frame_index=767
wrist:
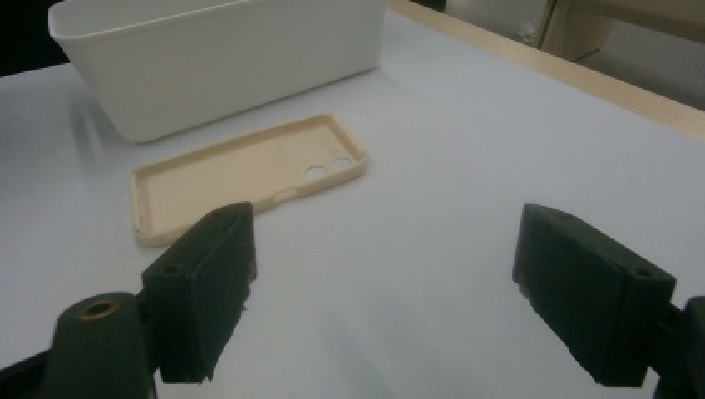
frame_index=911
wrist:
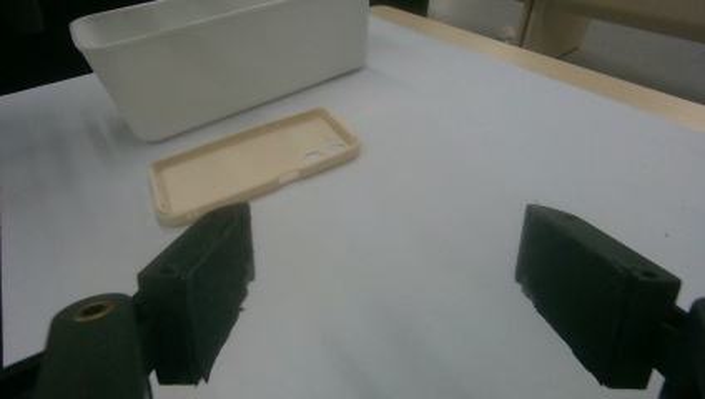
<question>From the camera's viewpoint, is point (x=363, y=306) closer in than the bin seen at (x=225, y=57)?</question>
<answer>yes</answer>
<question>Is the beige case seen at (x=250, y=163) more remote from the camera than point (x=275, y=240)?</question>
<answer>yes</answer>
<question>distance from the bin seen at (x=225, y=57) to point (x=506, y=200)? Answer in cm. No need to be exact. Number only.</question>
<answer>27</answer>
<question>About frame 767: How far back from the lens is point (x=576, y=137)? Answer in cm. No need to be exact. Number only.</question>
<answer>30</answer>
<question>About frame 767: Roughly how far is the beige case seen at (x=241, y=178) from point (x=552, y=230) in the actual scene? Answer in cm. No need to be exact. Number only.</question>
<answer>23</answer>
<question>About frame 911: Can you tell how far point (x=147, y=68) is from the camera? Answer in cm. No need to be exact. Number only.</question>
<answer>30</answer>
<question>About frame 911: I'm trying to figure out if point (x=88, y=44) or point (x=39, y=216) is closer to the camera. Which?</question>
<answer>point (x=39, y=216)</answer>
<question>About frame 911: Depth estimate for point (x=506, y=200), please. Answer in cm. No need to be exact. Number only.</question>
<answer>26</answer>
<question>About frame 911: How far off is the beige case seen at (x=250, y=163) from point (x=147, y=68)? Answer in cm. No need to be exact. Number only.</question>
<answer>11</answer>
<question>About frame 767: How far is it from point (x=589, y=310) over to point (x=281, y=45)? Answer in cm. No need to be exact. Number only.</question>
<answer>31</answer>
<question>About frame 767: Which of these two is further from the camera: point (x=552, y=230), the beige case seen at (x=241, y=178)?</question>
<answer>beige case seen at (x=241, y=178)</answer>
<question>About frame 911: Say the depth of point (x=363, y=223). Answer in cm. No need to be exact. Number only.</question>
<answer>25</answer>
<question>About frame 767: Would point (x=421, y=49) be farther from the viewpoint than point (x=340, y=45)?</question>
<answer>yes</answer>
